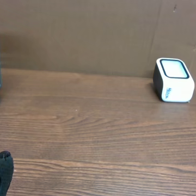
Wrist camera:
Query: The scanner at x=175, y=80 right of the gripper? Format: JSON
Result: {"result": true}
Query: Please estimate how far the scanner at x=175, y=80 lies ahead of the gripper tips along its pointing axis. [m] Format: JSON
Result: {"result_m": 0.372}
